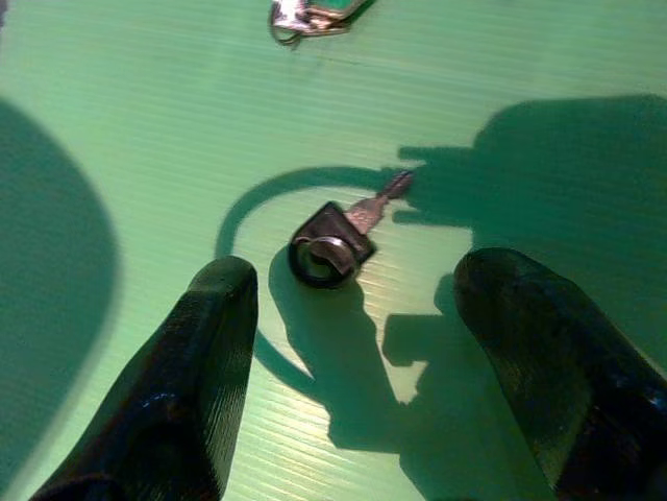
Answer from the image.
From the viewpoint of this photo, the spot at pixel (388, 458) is 11.1 centimetres away.
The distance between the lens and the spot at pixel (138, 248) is 13.4 centimetres.
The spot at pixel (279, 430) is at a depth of 11.9 centimetres.
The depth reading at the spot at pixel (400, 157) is 11.6 centimetres.
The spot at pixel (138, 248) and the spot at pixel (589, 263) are 12.9 centimetres apart.
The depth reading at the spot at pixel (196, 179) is 13.1 centimetres.
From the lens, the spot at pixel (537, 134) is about 10.9 centimetres away.
